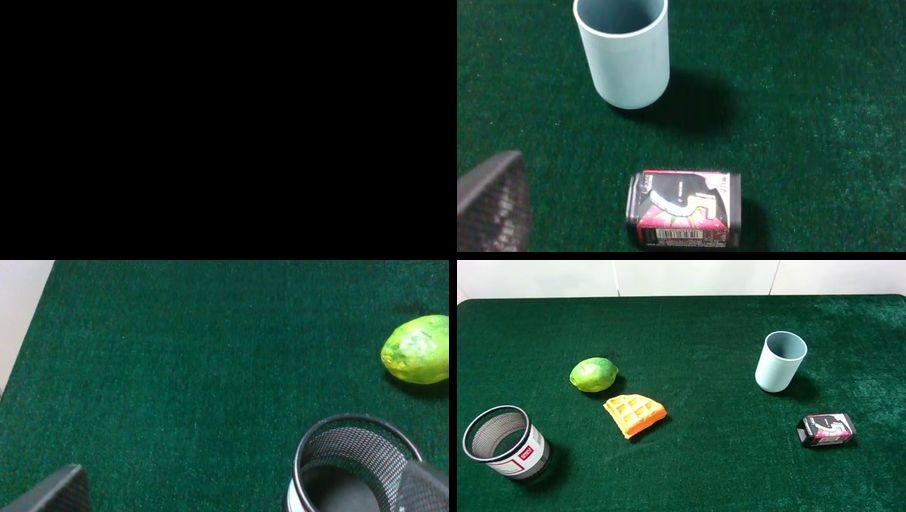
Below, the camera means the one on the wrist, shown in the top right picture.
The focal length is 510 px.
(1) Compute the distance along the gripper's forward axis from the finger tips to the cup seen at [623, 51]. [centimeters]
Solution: The cup seen at [623, 51]: 25.4 cm.
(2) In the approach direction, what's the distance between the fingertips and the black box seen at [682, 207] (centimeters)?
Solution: That'd be 18.4 cm.
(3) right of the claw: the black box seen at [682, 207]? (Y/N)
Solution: N
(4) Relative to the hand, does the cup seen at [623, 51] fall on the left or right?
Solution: I'm going with left.
